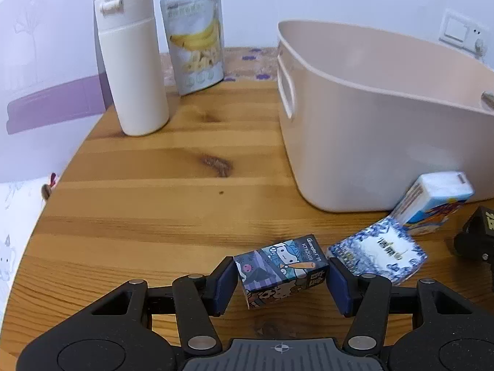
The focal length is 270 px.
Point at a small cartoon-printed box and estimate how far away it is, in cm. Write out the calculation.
Location: (281, 274)
Endpoints: (242, 283), (325, 256)
Apparent size = sqrt((325 - 242)**2 + (283 - 256)**2) = 87 px
Real size ~ 4.6 cm
Depth = focal length * real size / apparent size = 270 * 4.6 / 87 = 14.3 cm
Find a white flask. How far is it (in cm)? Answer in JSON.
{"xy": [132, 58], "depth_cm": 21.8}
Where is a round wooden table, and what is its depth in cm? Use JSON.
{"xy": [156, 193], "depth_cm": 23.0}
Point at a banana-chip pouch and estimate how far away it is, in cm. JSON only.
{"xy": [196, 40], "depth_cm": 32.2}
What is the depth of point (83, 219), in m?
0.203
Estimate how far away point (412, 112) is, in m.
0.136
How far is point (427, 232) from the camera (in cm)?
21.0
